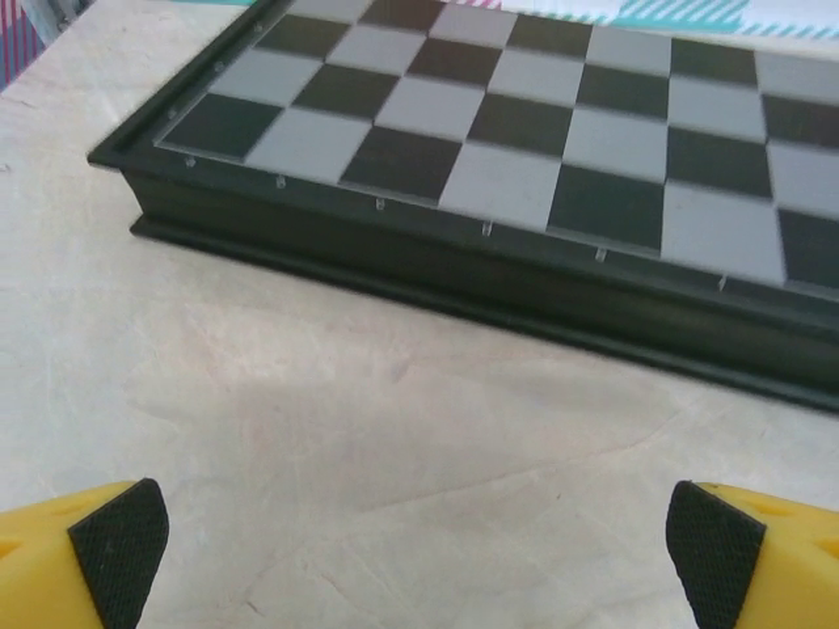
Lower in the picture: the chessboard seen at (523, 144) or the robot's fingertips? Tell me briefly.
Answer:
In the picture, the robot's fingertips appear lower than the chessboard seen at (523, 144).
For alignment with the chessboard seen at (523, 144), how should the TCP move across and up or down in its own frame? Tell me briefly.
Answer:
It's 45 millimetres right and 43 millimetres up.
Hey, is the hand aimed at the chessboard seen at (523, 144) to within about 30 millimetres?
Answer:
Nope.
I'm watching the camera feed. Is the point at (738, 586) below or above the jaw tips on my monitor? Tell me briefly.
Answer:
In the image, the point at (738, 586) is below the jaw tips.
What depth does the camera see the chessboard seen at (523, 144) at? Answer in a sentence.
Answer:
In this image, the depth of the chessboard seen at (523, 144) is roughly 208 millimetres.
